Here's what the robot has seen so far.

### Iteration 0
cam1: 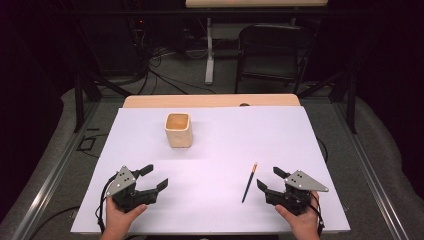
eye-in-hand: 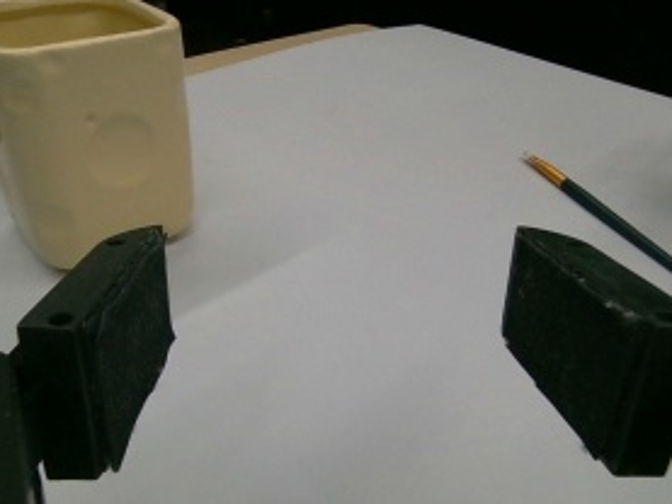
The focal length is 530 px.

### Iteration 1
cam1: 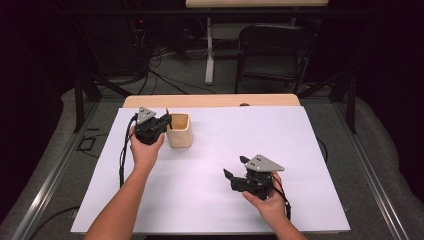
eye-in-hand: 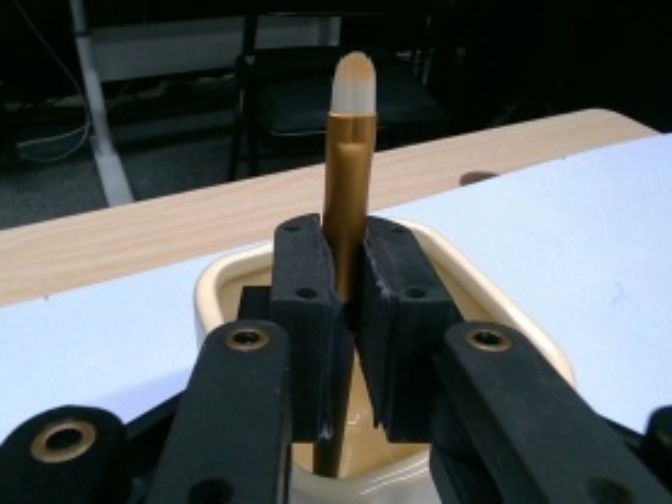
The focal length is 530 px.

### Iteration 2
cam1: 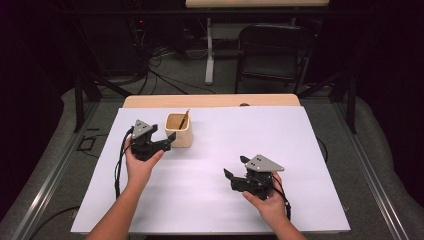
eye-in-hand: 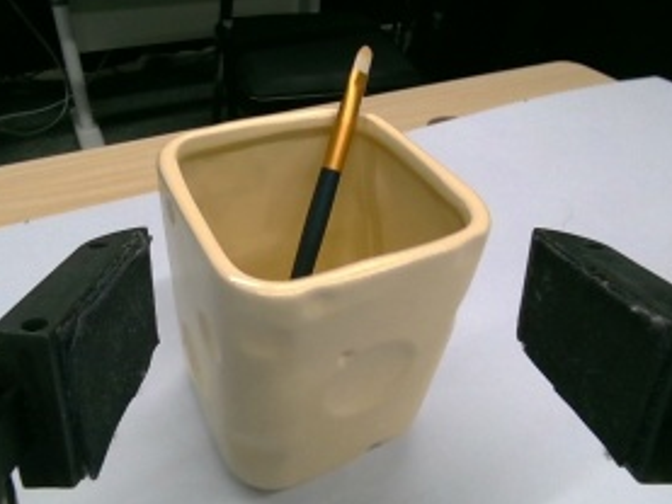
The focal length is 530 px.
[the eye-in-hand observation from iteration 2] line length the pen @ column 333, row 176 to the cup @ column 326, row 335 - 75 mm
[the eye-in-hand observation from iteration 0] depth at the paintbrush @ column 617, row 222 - 326 mm
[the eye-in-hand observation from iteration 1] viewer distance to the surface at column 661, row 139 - 510 mm
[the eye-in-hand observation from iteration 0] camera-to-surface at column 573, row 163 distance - 399 mm
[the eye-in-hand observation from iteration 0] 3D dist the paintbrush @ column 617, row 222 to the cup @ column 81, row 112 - 299 mm
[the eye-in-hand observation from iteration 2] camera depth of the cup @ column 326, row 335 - 135 mm
